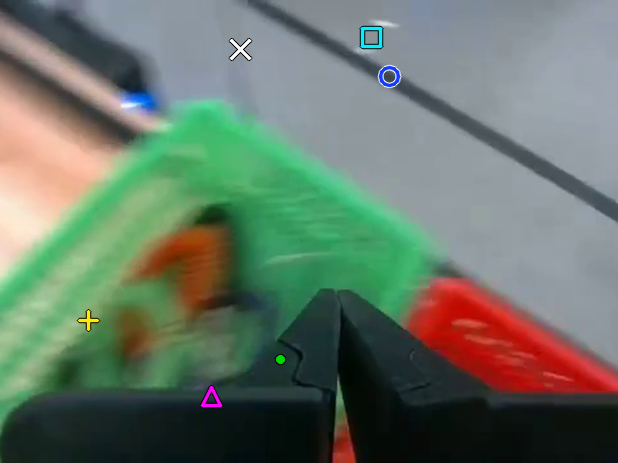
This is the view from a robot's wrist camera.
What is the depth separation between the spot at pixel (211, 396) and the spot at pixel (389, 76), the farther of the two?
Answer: ~53.5 in
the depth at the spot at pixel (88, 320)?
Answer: ~6.2 in
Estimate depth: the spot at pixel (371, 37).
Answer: ~56.2 in
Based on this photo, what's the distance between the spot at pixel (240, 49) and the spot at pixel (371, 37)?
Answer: ~17.6 in
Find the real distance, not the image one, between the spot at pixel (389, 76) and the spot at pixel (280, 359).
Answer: ~57.3 in
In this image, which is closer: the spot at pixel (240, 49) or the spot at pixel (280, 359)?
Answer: the spot at pixel (280, 359)
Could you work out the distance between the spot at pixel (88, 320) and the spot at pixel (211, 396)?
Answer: ~5.8 in
